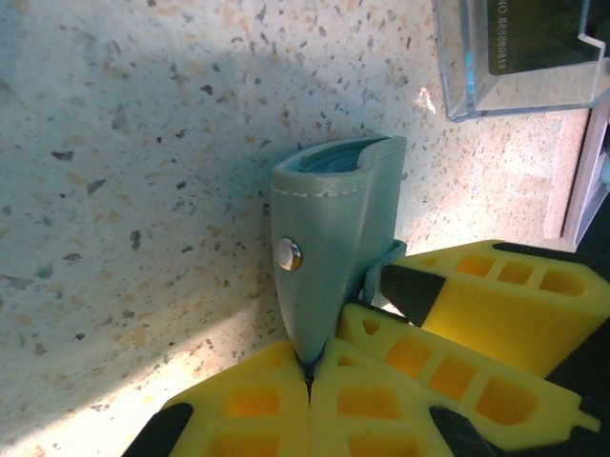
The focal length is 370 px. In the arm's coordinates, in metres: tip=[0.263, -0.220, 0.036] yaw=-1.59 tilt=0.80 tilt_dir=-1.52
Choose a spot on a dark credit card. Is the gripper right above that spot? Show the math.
Dark credit card: pixel (538, 38)
Where the gripper would land: (246, 317)
Error right in the picture: about 0.118 m
Error up in the picture: about 0.077 m
Picture right, in the arm's axes = (cos(yaw), sin(yaw)) = (cos(-1.59), sin(-1.59)) = (-0.019, -1.000)
Picture up, in the arm's axes = (-sin(yaw), cos(yaw)) = (1.000, -0.019)
Move = error right * picture right + error up * picture up = 0.118 * (-0.019, -1.000) + 0.077 * (1.000, -0.019) = (0.075, -0.119) m
New position = tip + move = (0.263, -0.220) + (0.075, -0.119) = (0.338, -0.339) m
Length of the move = sqrt(0.075^2 + (-0.119)^2) = 0.141 m
Lined up (within 0.02 m)? 0.141 >= 0.02, so no
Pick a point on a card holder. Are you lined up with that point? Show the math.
Card holder: pixel (334, 238)
Where the gripper would land: (246, 317)
Error right in the picture: about -0.002 m
Error up in the picture: about 0.039 m
Picture right, in the arm's axes = (cos(yaw), sin(yaw)) = (cos(-1.59), sin(-1.59)) = (-0.019, -1.000)
Picture up, in the arm's axes = (-sin(yaw), cos(yaw)) = (1.000, -0.019)
Move = error right * picture right + error up * picture up = -0.002 * (-0.019, -1.000) + 0.039 * (1.000, -0.019) = (0.039, 0.001) m
New position = tip + move = (0.263, -0.220) + (0.039, 0.001) = (0.302, -0.219) m
Length of the move = sqrt(0.039^2 + 0.001^2) = 0.039 m
Lined up (within 0.02 m)? 0.039 >= 0.02, so no
